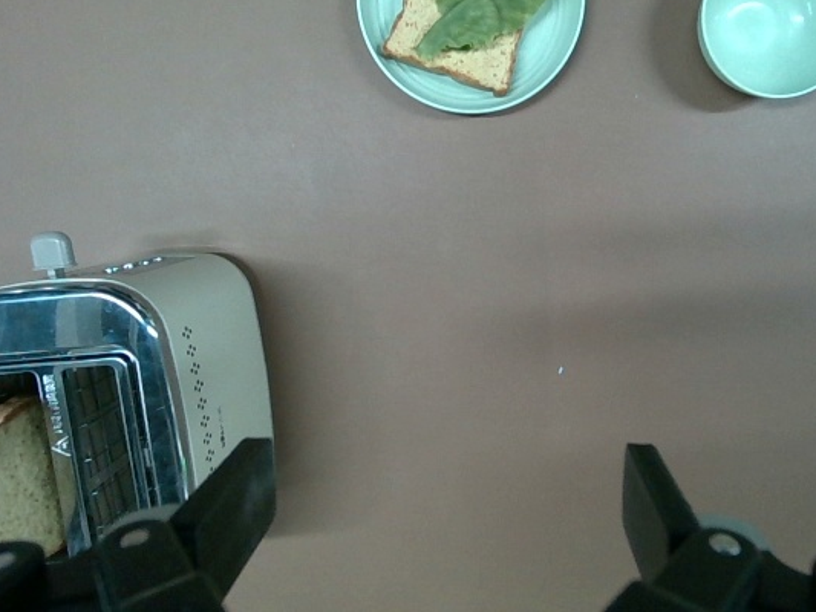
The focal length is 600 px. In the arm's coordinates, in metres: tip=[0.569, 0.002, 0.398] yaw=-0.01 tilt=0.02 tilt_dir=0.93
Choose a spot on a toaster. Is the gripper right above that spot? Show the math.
Toaster: pixel (140, 355)
Spot straight below the gripper: (471, 287)
Offset right in the picture ≈ -0.216 m
Offset up in the picture ≈ -0.018 m
Picture right, in the arm's axes = (cos(yaw), sin(yaw)) = (cos(-0.01), sin(-0.01)) = (1.000, -0.010)
Picture up, in the arm's axes = (-sin(yaw), cos(yaw)) = (0.010, 1.000)
Move = offset right × picture right + offset up × picture up = -0.216 × (1.000, -0.010) + (-0.018) × (0.010, 1.000) = (-0.216, -0.016) m
New position = tip + move = (0.569, 0.002) + (-0.216, -0.016) = (0.353, -0.014) m
Distance to move = √((-0.216)² + (-0.016)²) = 0.217 m
Lined up (within 0.02 m)? 0.217 ≥ 0.02, so no
